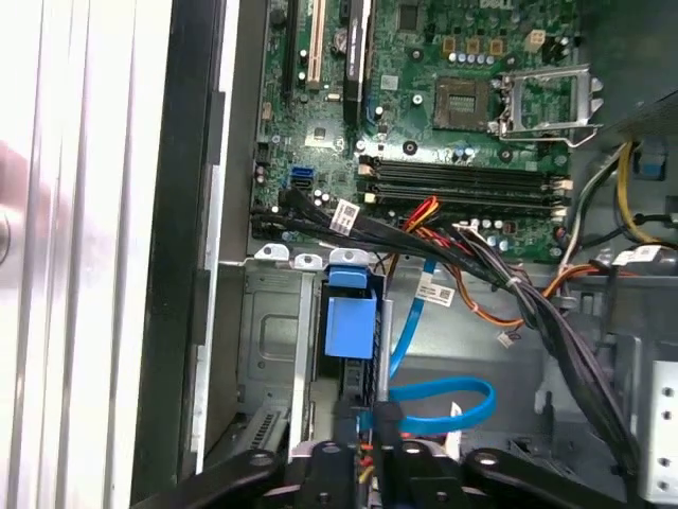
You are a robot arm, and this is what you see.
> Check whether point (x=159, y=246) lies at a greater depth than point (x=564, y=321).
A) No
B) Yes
A)
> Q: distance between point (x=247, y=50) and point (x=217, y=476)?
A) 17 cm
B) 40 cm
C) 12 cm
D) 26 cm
D)
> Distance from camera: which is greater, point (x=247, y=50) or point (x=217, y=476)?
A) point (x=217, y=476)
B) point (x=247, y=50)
B)
